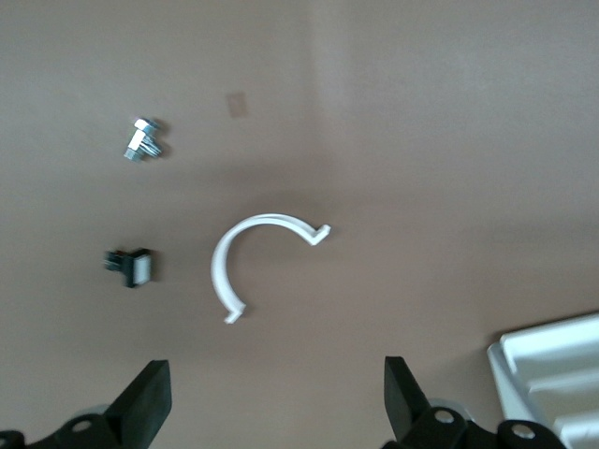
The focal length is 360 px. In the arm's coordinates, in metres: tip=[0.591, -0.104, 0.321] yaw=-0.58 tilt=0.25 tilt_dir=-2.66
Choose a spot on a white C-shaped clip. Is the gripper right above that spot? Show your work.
White C-shaped clip: at (313, 236)
Going straight down, the gripper lands at: (324, 203)
Gap right in the image ≈ -0.014 m
Gap up in the image ≈ -0.039 m
Image right, in the arm's axes = (cos(yaw), sin(yaw)) = (cos(-0.58), sin(-0.58)) = (0.836, -0.548)
Image up, in the arm's axes = (-sin(yaw), cos(yaw)) = (0.548, 0.836)
Move = gap right × image right + gap up × image up = -0.014 × (0.836, -0.548) + (-0.039) × (0.548, 0.836) = (-0.033, -0.025) m
New position = tip + move = (0.591, -0.104) + (-0.033, -0.025) = (0.558, -0.129) m
Distance to move = √((-0.033)² + (-0.025)²) = 0.041 m
Lined up (within 0.02 m)? 0.041 ≥ 0.02, so no
